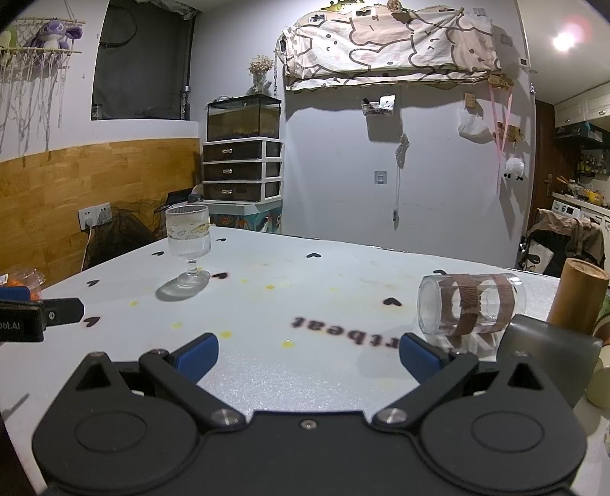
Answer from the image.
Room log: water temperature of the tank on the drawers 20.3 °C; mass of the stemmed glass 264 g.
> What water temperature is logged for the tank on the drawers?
The logged water temperature is 20.3 °C.
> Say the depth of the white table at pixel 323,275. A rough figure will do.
467 mm.
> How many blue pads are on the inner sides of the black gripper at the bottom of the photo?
There are two blue pads.
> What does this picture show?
A black robot gripper faces a white table holding a stemmed glass and a clear container lying on its side, with a drawer unit, a glass tank and a wall behind.
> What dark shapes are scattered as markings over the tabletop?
Small hearts
